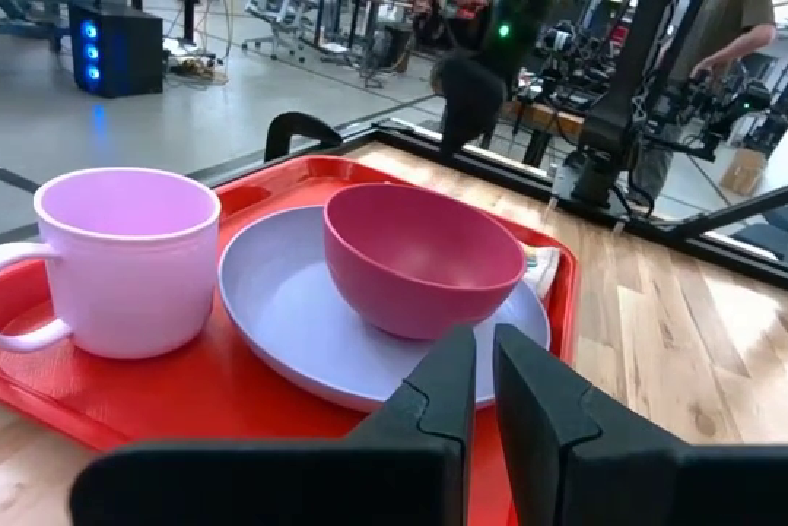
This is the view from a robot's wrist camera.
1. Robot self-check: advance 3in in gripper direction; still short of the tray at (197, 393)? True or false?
True
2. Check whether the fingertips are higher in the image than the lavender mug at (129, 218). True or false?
False
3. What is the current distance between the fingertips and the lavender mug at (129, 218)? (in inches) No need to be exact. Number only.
11
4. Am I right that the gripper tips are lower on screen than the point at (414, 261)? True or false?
True
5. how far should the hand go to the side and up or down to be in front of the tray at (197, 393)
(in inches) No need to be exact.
left 6, down 4
